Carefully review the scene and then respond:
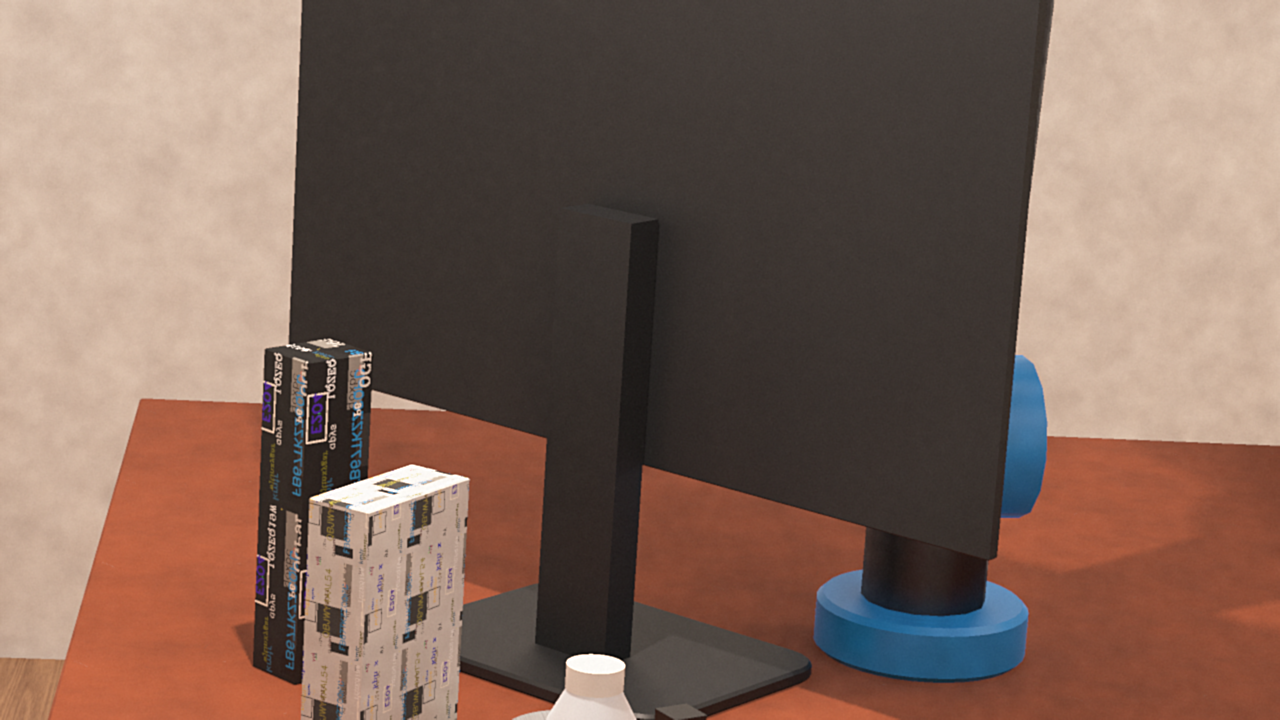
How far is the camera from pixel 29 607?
164.93 inches

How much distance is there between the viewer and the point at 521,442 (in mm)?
2531

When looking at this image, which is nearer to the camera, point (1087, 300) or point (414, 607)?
point (414, 607)

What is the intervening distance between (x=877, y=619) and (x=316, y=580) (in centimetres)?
44.2

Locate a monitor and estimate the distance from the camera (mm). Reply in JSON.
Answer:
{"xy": [679, 274], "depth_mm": 1953}

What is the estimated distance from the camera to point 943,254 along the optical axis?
183.1 cm

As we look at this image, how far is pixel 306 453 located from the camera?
1.928m

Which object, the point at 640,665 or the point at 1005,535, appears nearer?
the point at 640,665

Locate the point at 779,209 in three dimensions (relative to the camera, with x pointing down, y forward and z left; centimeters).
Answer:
(-8.6, 189.9, -7.9)

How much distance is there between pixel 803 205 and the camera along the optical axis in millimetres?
1888

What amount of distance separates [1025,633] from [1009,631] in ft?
0.099

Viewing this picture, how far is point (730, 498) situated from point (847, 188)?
58.4 cm

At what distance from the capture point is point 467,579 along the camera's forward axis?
218.4cm

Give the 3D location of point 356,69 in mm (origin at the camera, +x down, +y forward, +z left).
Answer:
(-182, 2097, 178)

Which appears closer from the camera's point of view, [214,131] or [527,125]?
[527,125]

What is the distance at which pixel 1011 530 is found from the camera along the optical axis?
93.63 inches

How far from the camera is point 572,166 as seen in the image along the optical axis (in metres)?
1.994

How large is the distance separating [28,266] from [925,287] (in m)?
2.422
